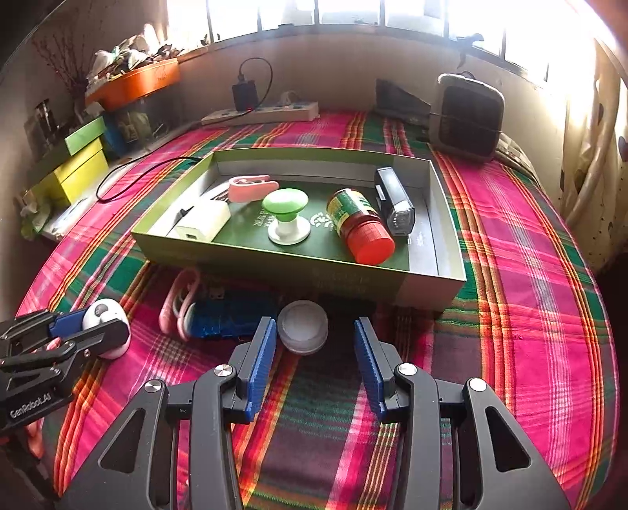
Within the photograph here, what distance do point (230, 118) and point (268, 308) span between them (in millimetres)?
462

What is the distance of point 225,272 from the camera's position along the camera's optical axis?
15.6 centimetres

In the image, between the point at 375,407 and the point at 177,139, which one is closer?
the point at 375,407

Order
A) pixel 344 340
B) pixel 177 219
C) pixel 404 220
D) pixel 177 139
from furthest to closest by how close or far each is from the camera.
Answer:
pixel 177 139
pixel 177 219
pixel 404 220
pixel 344 340

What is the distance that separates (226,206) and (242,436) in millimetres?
174

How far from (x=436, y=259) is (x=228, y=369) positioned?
16.0 centimetres

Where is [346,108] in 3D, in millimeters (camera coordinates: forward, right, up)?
(460, 77, 352)

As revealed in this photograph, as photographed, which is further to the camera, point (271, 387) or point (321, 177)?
point (321, 177)

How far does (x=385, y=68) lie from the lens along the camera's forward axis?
1.193 ft

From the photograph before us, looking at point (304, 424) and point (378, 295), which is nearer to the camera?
point (304, 424)

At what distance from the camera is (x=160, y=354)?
0.421 feet

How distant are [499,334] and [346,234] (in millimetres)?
129

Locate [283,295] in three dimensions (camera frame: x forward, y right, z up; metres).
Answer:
(0.155, -0.018, -0.020)

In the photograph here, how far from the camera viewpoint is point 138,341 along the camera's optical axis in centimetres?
13.3

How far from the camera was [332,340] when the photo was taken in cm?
13.5

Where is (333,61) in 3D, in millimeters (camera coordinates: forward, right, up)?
(382, 46, 434)

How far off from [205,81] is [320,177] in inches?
20.87

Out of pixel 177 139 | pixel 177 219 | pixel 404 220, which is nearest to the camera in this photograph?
pixel 404 220

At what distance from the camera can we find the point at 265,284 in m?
0.155

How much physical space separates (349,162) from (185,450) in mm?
267

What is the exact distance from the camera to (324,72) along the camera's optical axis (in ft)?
1.330

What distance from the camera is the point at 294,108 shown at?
39.9 cm

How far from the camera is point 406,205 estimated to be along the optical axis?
16.6 centimetres
